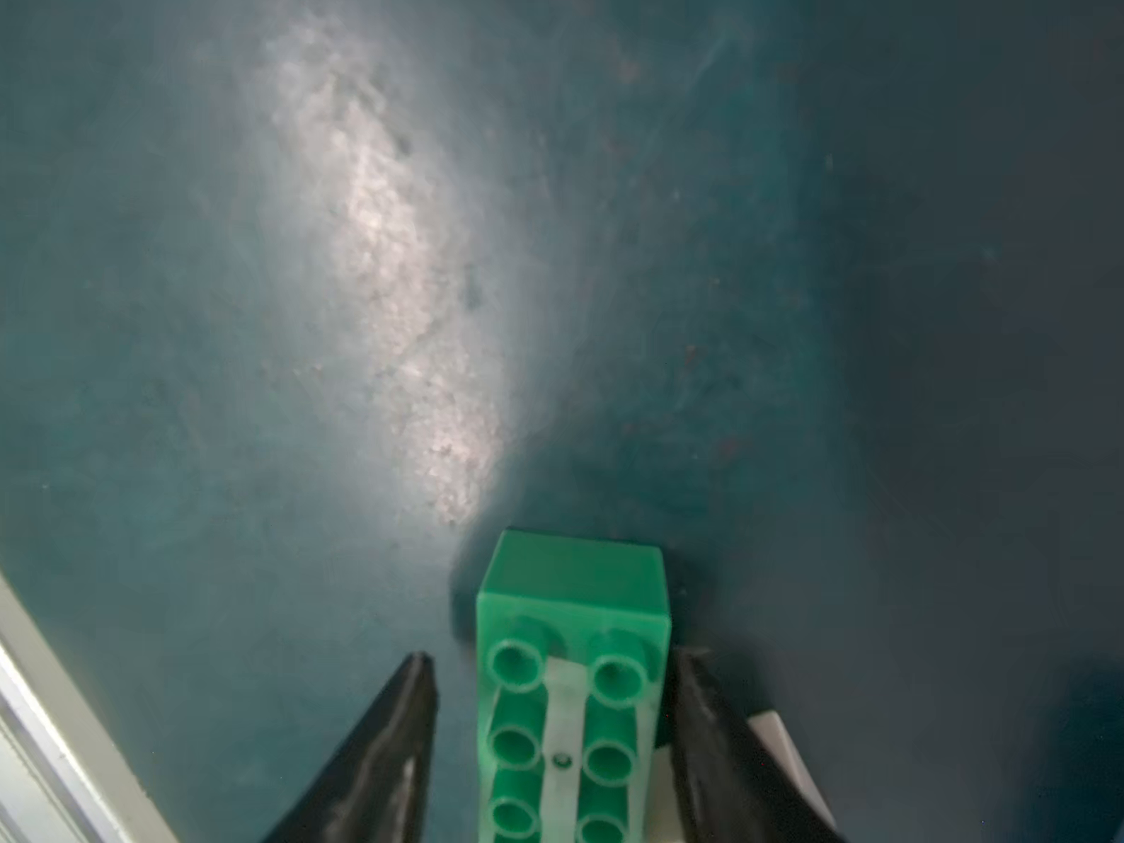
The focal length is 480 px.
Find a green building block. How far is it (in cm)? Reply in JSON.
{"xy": [571, 608], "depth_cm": 8.1}
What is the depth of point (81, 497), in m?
0.115
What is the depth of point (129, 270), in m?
0.097
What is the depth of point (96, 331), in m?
0.102
